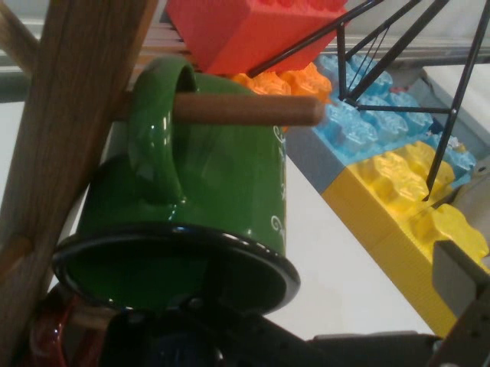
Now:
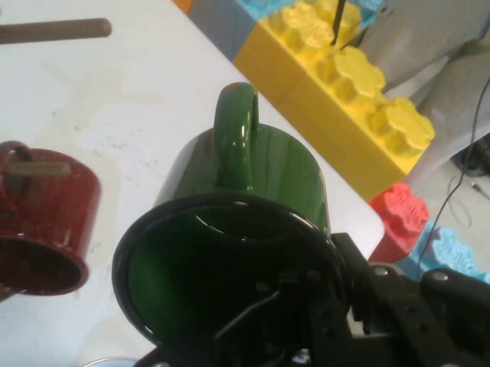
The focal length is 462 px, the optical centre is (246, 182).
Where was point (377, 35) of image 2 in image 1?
[473, 196]
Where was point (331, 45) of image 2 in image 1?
[423, 200]
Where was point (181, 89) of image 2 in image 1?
hidden
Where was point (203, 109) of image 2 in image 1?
[297, 253]
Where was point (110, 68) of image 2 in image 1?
hidden
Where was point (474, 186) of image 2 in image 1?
out of view
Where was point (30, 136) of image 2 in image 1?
hidden
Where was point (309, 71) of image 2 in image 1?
[401, 225]
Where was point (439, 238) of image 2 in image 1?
out of view
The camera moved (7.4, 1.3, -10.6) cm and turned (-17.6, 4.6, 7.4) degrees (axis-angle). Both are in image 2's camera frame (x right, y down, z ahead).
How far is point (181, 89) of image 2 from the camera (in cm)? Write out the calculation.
Match in image 1: hidden, so can't triangulate
Depth ≈ 64.2 cm
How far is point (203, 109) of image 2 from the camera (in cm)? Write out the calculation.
Match in image 1: (297, 253)
Lens distortion: small
Corrected for the turn = (297, 253) rotated by (17.6, -4.6, -7.4) degrees = (259, 106)
Disparity in x = 259 - 203 = 56 px
Pixels from centre = 259 - 246 = 13 px
Depth = (focal length × move right - pixels from centre × move ahead) / disparity = (462 × 7.4 - 13 × (-10.6)) / 56 = (3418.8 - (-137.8)) / 56 = 3556.6 / 56 = 63.5 cm
